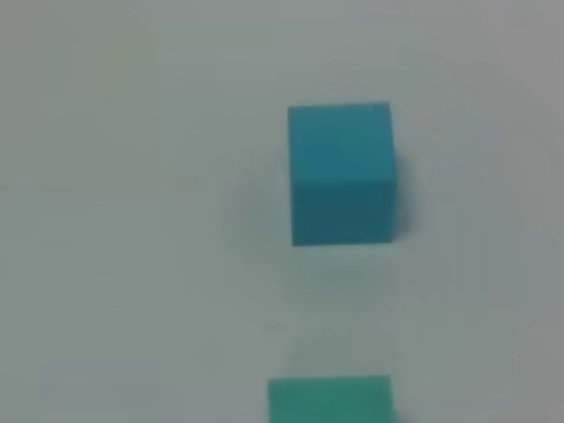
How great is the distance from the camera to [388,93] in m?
0.458

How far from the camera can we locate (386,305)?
1.283ft

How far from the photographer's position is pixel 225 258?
15.91 inches

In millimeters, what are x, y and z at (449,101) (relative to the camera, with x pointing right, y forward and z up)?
(65, 455, 43)

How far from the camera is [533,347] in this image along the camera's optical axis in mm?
381

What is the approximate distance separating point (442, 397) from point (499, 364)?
0.92 inches

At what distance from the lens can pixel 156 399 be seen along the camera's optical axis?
1.200 feet

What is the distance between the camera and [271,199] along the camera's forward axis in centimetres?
42.2

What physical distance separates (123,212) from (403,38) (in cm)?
14.3

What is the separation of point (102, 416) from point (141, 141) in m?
0.124

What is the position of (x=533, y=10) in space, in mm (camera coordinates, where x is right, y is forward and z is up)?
(103, 490, 83)

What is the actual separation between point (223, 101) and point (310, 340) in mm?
120

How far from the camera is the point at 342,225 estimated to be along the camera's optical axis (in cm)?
39.9

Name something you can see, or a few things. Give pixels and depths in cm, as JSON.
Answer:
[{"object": "blue block", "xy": [340, 171], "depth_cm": 38.4}]

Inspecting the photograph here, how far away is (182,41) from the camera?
0.479 metres
